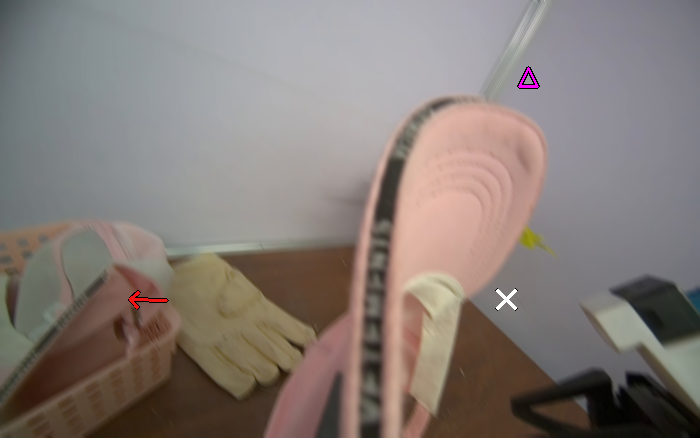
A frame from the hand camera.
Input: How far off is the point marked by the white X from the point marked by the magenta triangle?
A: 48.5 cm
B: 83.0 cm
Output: A
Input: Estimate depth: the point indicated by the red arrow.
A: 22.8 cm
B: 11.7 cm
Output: A
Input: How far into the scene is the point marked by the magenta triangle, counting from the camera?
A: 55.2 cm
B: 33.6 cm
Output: A
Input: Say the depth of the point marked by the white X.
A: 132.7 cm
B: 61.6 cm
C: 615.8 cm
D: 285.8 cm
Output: B
